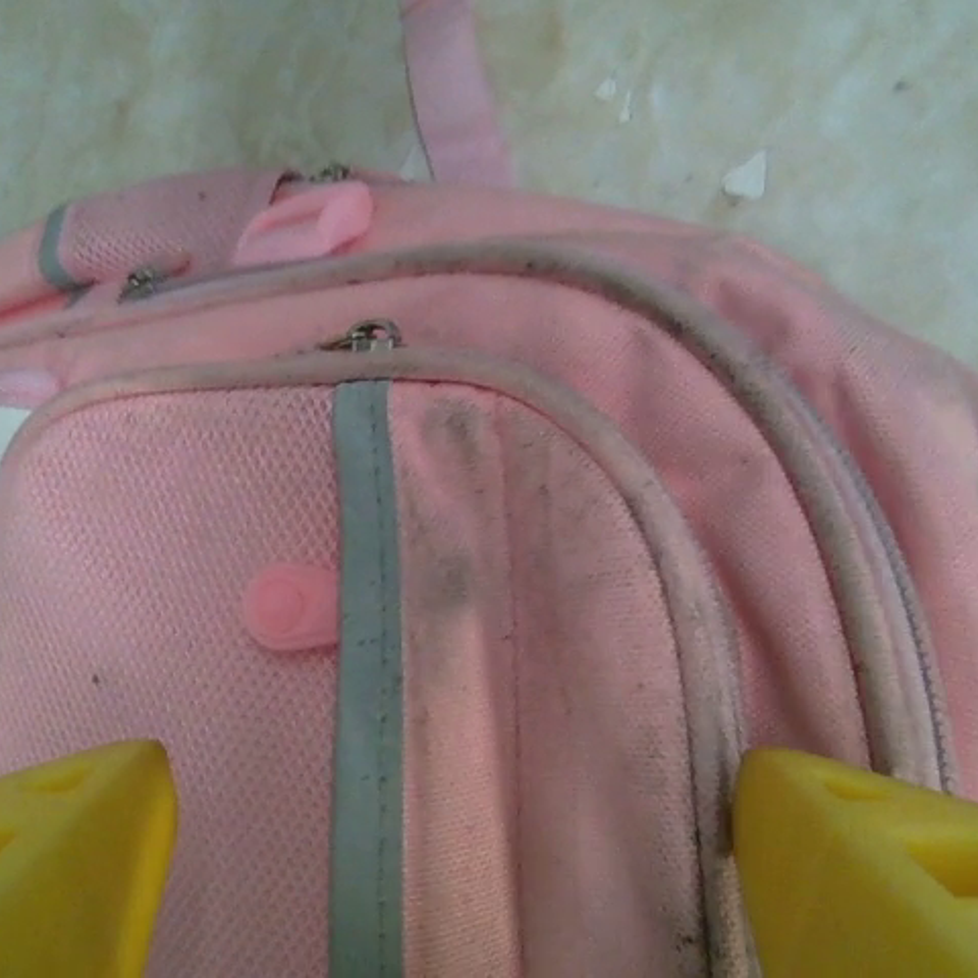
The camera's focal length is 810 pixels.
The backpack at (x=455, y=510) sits 4.2 centimeters from the gripper's fingertips.
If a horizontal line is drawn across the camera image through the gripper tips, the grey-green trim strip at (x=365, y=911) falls below it.
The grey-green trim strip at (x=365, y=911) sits 2.8 centimeters from the gripper's fingertips.
